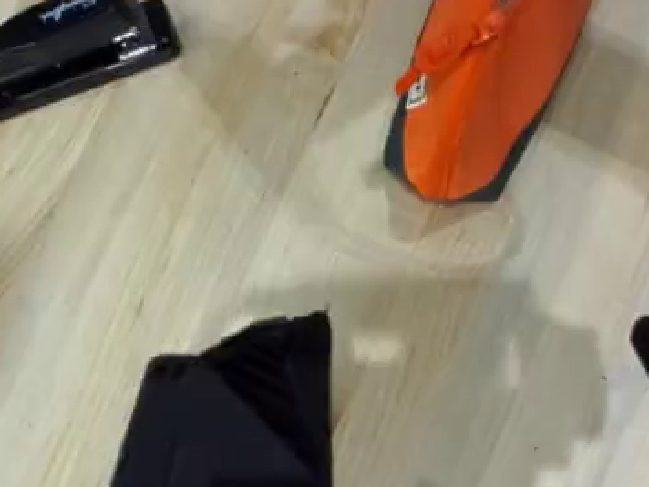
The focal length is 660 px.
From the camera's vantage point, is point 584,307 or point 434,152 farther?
point 584,307

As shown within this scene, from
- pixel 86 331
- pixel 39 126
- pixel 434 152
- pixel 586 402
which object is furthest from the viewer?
pixel 39 126

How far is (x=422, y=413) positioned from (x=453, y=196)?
132mm

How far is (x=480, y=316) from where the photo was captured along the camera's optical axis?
15.93 inches

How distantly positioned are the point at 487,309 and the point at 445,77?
14.3cm

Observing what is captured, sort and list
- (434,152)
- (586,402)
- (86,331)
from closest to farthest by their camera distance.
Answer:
(434,152) → (586,402) → (86,331)

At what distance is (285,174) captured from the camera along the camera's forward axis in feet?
1.417

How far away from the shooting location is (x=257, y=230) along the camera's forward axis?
1.401 feet

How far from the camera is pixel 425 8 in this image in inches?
17.41

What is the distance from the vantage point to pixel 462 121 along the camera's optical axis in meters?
0.339

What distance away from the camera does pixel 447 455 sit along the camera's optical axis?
1.286 feet

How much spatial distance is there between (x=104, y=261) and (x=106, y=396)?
8.7cm

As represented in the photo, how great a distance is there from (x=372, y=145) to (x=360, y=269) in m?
0.081

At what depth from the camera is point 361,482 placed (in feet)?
1.292

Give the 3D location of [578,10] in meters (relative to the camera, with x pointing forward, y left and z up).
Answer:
(0.379, -0.143, 0.131)

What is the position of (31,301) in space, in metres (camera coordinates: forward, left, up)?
(0.433, 0.190, -0.038)

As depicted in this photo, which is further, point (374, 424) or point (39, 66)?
point (39, 66)

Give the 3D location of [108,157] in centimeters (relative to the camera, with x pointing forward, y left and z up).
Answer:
(44.6, 14.3, 5.6)

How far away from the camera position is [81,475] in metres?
0.410

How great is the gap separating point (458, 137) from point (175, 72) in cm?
20.8

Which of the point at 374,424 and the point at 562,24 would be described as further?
the point at 374,424

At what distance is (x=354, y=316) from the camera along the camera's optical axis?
1.350 feet

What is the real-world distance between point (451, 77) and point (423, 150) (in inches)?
1.78
